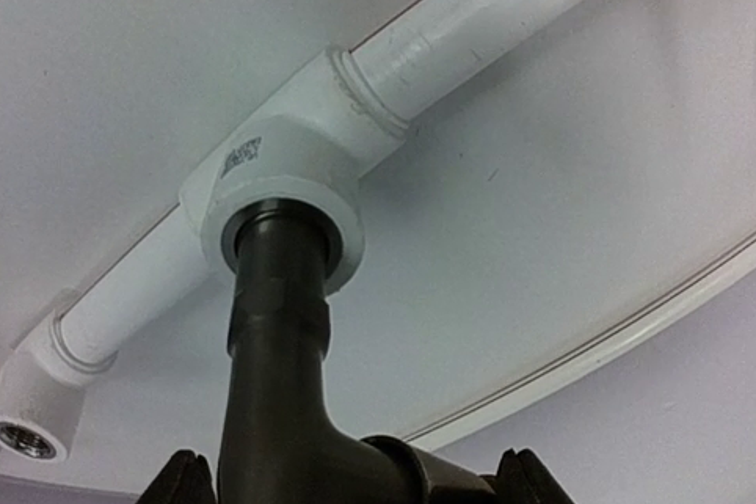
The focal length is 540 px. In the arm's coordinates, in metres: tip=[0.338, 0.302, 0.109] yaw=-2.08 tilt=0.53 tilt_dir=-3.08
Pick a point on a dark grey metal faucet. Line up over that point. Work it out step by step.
Dark grey metal faucet: pixel (279, 330)
Going straight down, the gripper lands at: (310, 261)
Offset right in the picture ≈ -0.010 m
Offset up in the picture ≈ 0.017 m, ignoring height (the point only appears below the landing spot because of the viewpoint)
Picture right, in the arm's axes = (cos(yaw), sin(yaw)) = (cos(-2.08), sin(-2.08)) = (-0.487, -0.873)
Picture up, in the arm's axes = (-sin(yaw), cos(yaw)) = (0.873, -0.487)
Move = offset right * picture right + offset up * picture up = -0.010 * (-0.487, -0.873) + 0.017 * (0.873, -0.487) = (0.020, 0.000) m
New position = tip + move = (0.338, 0.302) + (0.020, 0.000) = (0.358, 0.302) m
Distance to move = sqrt(0.020^2 + 0.000^2) = 0.02000 m
Already lined up (within 0.02 m)? 0.02000 >= 0.02, so no
